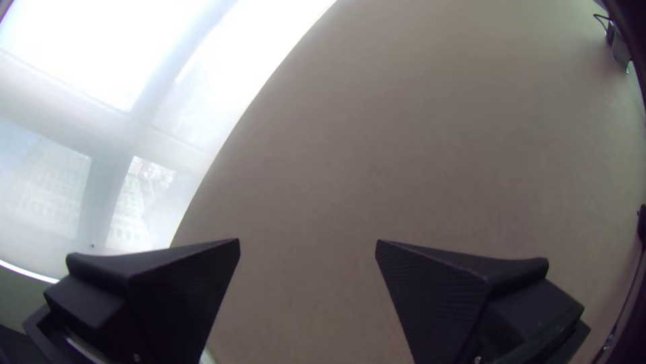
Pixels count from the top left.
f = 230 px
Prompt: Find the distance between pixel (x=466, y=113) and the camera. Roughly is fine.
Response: 9 inches

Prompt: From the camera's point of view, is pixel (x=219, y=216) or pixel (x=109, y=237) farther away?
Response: pixel (x=109, y=237)

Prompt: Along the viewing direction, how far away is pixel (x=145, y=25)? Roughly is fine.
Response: 13 inches

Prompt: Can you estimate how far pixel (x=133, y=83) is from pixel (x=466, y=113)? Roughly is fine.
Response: 25 inches

